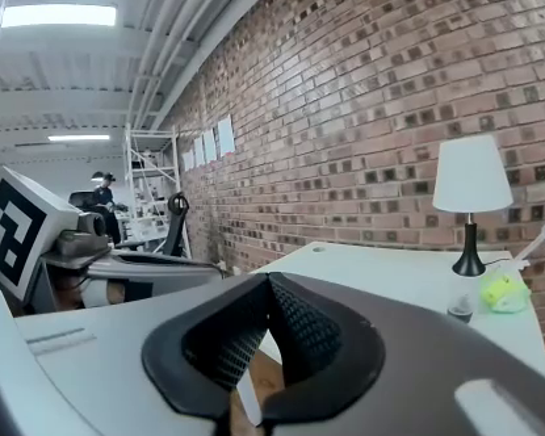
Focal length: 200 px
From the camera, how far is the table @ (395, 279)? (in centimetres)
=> That's 52.1 cm.
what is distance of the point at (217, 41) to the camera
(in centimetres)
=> Approximately 127.7 cm.
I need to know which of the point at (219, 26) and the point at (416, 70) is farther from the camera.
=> I think the point at (219, 26).
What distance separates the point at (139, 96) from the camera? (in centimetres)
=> Approximately 232.7 cm.
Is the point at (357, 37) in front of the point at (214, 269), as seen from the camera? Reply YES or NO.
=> NO.
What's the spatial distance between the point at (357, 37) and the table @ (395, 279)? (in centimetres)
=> Straight line: 91.5 cm.
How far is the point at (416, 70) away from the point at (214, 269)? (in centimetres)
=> Straight line: 83.9 cm.
